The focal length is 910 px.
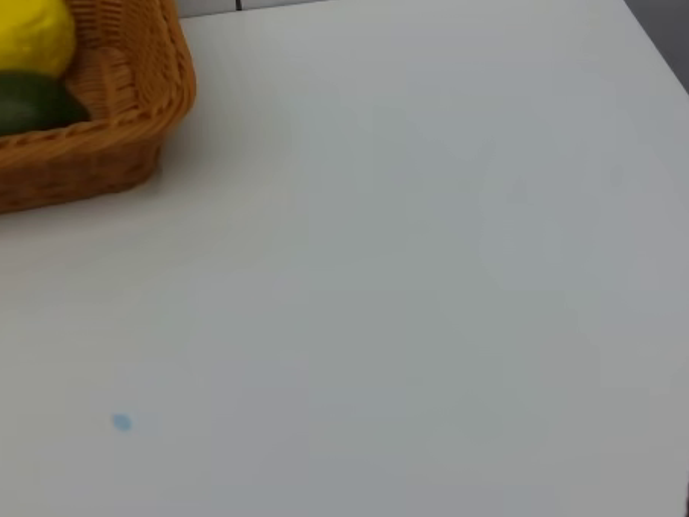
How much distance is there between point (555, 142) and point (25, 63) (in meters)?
0.311

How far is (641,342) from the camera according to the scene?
1.469ft

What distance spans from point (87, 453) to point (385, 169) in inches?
9.17

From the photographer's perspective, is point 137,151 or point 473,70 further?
point 473,70

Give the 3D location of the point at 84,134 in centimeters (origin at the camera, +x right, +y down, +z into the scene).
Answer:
(-13.2, -6.3, 46.4)

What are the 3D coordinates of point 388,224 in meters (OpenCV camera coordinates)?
(0.024, -0.019, 0.506)

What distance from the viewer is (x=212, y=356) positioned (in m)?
0.450

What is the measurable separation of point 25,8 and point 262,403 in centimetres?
27.5

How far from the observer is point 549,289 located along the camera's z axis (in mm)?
471

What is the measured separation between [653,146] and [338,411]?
0.252 m

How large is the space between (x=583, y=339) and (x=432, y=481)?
0.352ft

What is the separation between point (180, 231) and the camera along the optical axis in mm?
507

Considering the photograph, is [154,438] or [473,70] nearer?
[154,438]

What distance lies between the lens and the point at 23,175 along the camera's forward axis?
1.576 ft

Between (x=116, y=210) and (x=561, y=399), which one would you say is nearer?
(x=561, y=399)

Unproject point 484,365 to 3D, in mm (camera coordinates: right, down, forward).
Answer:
(67, 51, 441)

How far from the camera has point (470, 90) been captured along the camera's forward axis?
0.580m

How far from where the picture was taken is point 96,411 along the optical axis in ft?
1.415

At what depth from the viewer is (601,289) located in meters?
0.470

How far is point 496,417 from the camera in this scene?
0.422m

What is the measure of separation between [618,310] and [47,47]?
1.145 feet
